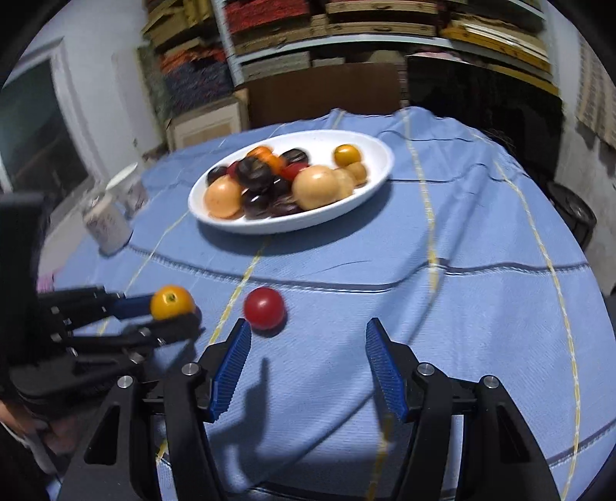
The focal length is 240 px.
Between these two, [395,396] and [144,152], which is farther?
[144,152]

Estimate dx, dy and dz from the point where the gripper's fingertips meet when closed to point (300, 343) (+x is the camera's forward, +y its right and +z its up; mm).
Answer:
(25, -8, -18)

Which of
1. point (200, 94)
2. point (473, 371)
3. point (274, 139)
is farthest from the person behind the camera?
point (200, 94)

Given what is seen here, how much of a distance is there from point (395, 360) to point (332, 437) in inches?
2.71

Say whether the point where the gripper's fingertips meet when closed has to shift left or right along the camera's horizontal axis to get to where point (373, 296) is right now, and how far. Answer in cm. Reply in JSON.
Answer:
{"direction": "right", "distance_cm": 4.6}

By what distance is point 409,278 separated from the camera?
15.7cm

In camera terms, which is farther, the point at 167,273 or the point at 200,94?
the point at 200,94

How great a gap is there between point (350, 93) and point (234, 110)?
65.5 cm

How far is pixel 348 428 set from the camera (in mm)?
109

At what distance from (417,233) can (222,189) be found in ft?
0.659

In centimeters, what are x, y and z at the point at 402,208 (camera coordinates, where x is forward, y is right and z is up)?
(23.1, 9.8, 5.7)

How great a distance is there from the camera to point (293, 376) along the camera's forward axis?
0.454ft

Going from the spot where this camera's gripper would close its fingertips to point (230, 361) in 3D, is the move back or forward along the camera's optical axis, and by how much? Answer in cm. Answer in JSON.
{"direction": "back", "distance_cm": 4.4}

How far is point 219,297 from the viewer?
192 millimetres

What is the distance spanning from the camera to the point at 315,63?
0.937 m

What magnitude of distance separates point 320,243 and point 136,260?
0.245 m

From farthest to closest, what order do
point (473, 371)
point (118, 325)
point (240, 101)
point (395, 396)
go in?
point (240, 101) → point (118, 325) → point (473, 371) → point (395, 396)

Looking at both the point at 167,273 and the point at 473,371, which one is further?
the point at 167,273

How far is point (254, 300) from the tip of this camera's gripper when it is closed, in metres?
0.047

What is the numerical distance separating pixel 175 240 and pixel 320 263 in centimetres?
19.1

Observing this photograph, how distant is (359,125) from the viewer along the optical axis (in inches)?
17.26

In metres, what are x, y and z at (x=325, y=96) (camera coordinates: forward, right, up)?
(1.014, 0.085, 0.866)

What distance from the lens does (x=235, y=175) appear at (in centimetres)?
22.2

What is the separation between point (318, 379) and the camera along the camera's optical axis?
0.134 meters

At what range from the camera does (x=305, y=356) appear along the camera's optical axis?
0.482ft

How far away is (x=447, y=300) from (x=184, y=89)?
182.8cm

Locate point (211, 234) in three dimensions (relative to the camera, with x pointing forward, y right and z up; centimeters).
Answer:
(25.6, -11.3, 3.3)
